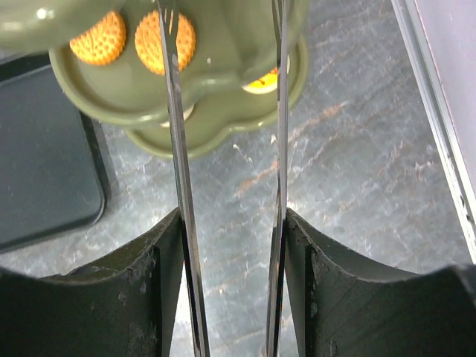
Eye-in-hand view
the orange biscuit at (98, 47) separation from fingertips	7.2 inches
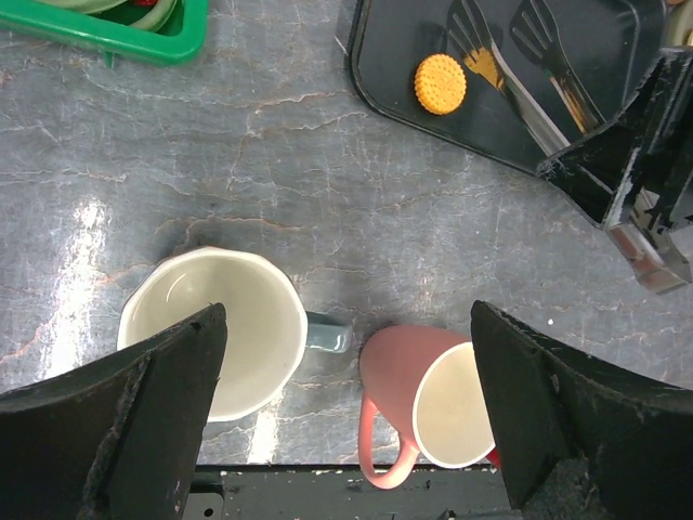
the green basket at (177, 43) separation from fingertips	7.1 inches
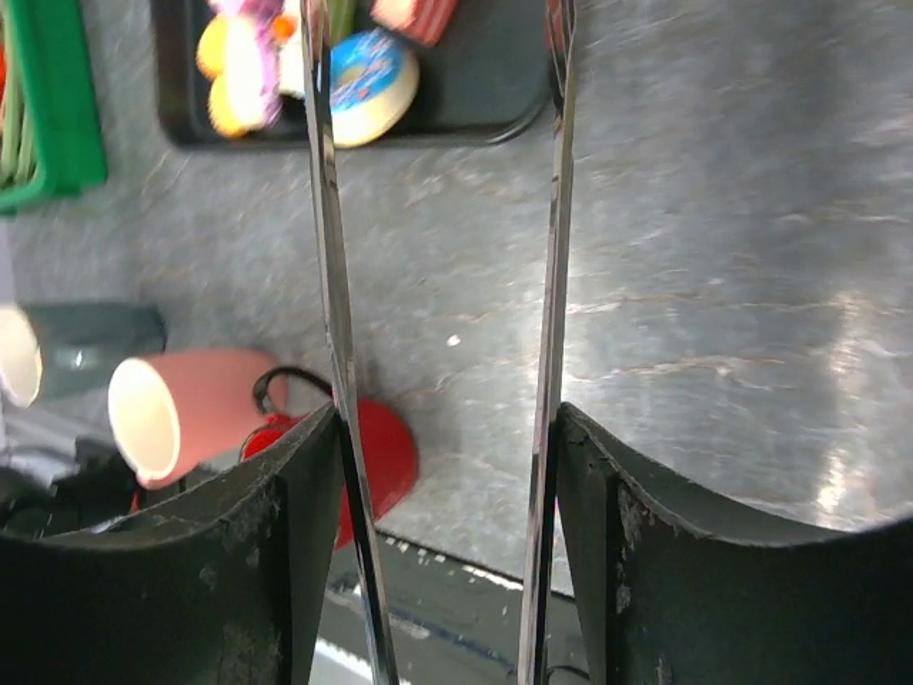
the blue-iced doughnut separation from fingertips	9.4 inches
